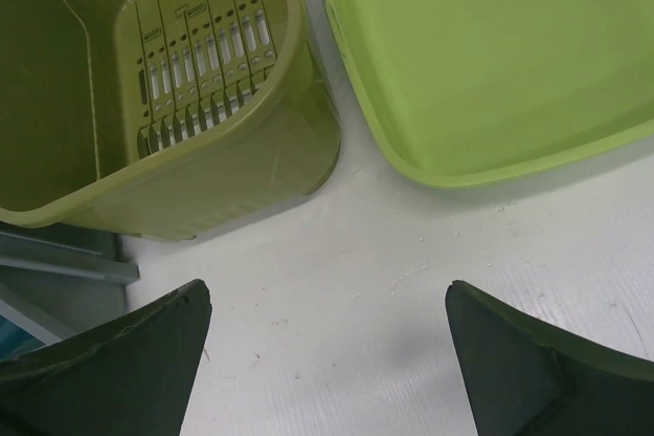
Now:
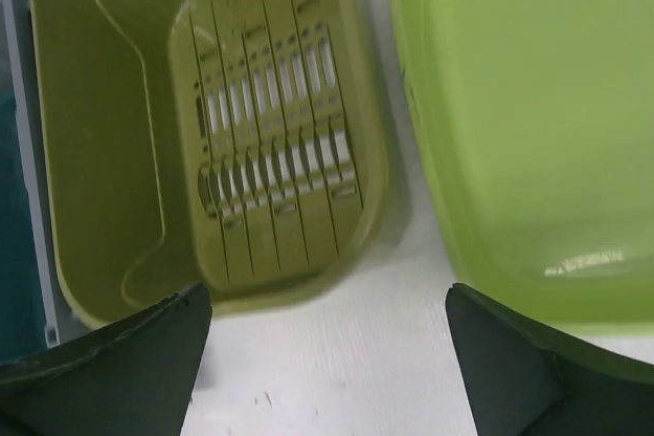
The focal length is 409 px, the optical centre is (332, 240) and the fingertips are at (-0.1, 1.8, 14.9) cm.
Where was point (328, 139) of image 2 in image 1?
[262, 84]
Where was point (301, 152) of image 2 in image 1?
[239, 99]
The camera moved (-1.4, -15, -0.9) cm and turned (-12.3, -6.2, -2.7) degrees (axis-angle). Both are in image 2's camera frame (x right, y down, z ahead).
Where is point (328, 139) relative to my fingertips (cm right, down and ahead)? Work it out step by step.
In image 1: (262, 84)
Lens distortion: small
Corrected for the turn = (262, 84) rotated by (12.3, 6.2, 2.7) degrees = (312, -27)
Shift in y = -27 - 139 = -166 px
Pixels from centre = -27 - 240 = -267 px
Depth = (focal length * move down - pixels from centre * move ahead) / shift = (409 * (-15) - (-267) * (-0.9)) / (-166) = (-6135 - 240.3) / (-166) = -6375.3 / (-166) = 38.4 cm
Right of the camera = (x - centre x) * depth / focal length = (328 - 332) * 38.4 / 409 = -0.4 cm
Down from the camera = (y - centre y) * depth / focal length = (139 - 240) * 38.4 / 409 = -9.5 cm
From the fingertips = (right, down, depth) - fingertips = (-0.4, -9.5, 38.4) - (-0.1, 1.8, 14.9) = (-0.3, -11.3, 23.5) cm
Is that point where the fingertips would close? no
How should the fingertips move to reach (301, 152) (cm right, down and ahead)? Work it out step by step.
In image 1: (239, 99)
Lens distortion: small
Corrected for the turn = (239, 99) rotated by (12.3, 6.2, 2.7) degrees = (287, -9)
Shift in y = -9 - 152 = -161 px
Pixels from centre = -9 - 240 = -249 px
Depth = (focal length * move down - pixels from centre * move ahead) / shift = (409 * (-15) - (-249) * (-0.9)) / (-161) = (-6135 - 224.1) / (-161) = -6359.1 / (-161) = 39.5 cm
Right of the camera = (x - centre x) * depth / focal length = (301 - 332) * 39.5 / 409 = -3.0 cm
Down from the camera = (y - centre y) * depth / focal length = (152 - 240) * 39.5 / 409 = -8.5 cm
From the fingertips = (right, down, depth) - fingertips = (-3.0, -8.5, 39.5) - (-0.1, 1.8, 14.9) = (-2.9, -10.3, 24.6) cm
Is that point where the fingertips would close? no
